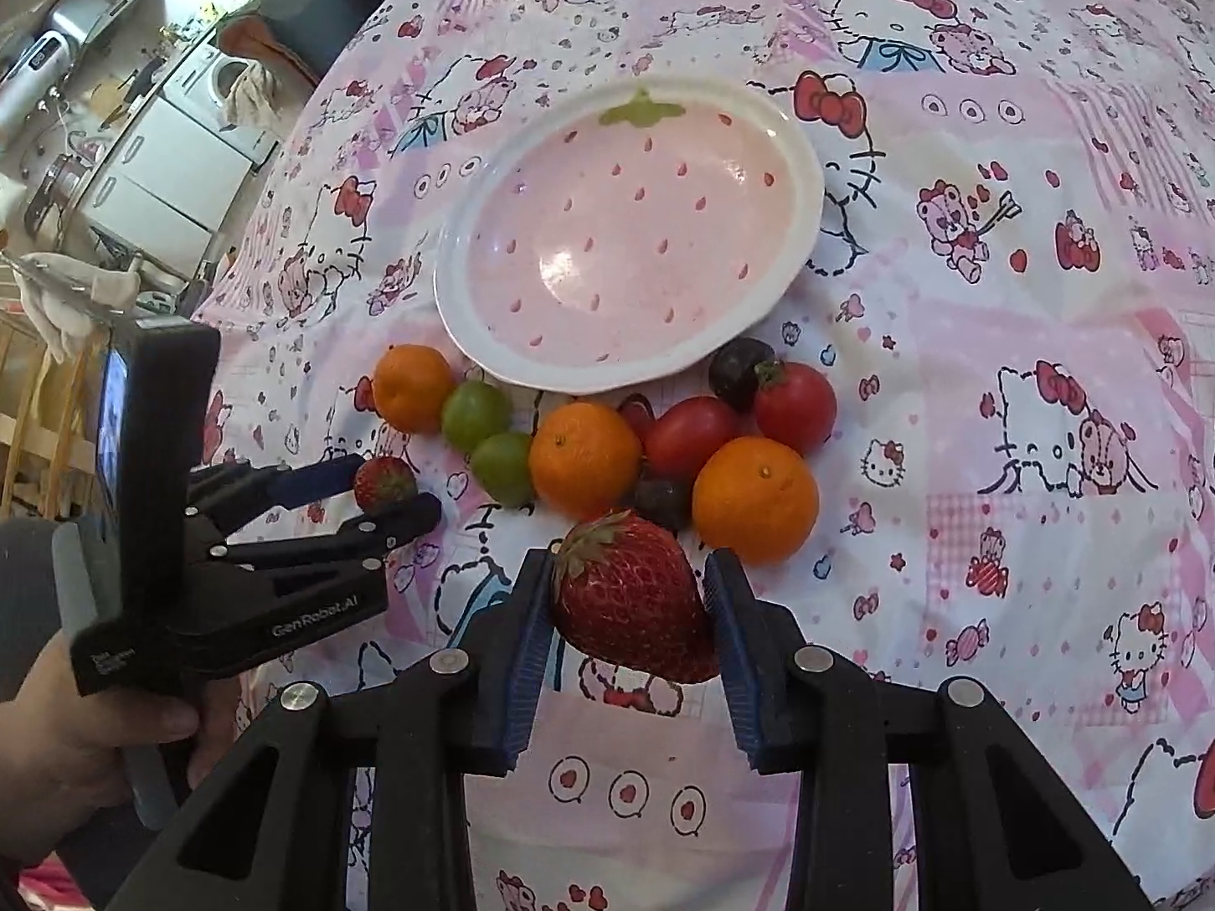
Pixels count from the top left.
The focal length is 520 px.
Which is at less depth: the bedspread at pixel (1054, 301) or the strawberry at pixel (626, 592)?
the strawberry
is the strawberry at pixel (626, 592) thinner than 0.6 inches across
no
